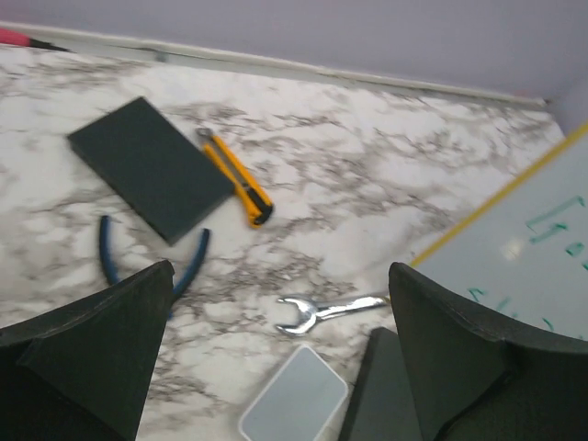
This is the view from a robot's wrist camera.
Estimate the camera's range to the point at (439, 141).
60 cm
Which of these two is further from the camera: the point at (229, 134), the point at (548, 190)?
the point at (229, 134)
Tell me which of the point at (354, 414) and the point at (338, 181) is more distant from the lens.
the point at (338, 181)
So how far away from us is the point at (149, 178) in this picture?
39 cm
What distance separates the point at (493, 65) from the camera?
66 cm
